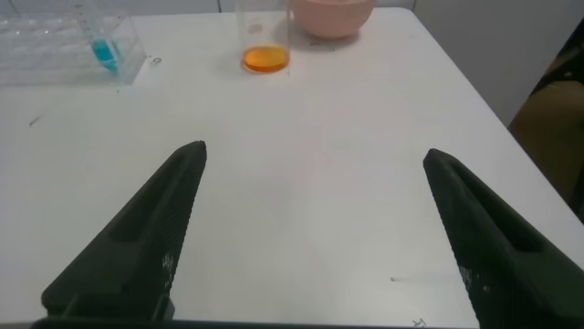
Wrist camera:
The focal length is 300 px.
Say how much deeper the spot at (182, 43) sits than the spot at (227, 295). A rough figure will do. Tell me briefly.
Depth difference is 282 mm.
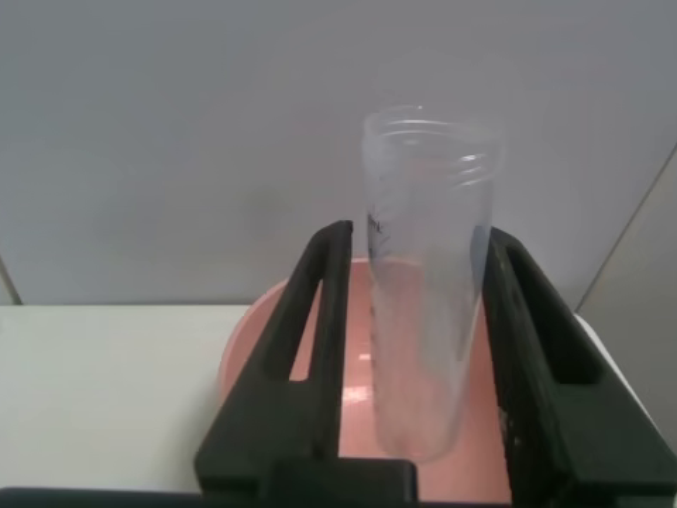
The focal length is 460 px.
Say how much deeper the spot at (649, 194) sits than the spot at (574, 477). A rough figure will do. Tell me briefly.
Depth difference is 233 mm.
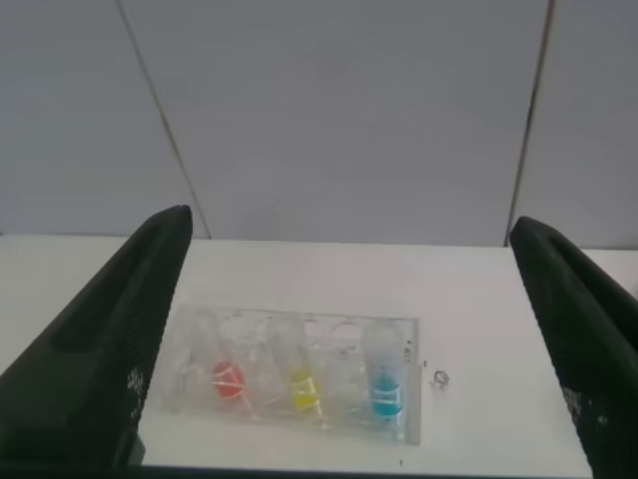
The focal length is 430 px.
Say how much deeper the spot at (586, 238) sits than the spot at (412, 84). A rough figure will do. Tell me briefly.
Depth difference is 79 mm.
